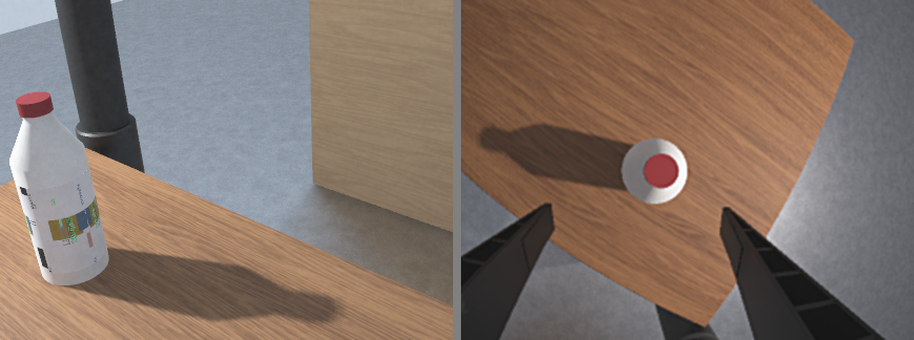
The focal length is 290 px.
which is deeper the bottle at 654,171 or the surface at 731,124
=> the surface at 731,124
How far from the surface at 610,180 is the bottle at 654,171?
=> 189 millimeters
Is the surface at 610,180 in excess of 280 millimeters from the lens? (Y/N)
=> Y
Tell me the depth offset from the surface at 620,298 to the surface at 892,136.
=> 410 millimeters
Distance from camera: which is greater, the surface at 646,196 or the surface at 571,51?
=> the surface at 571,51
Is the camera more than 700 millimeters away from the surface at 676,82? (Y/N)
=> N
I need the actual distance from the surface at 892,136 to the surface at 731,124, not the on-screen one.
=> 1840 millimeters
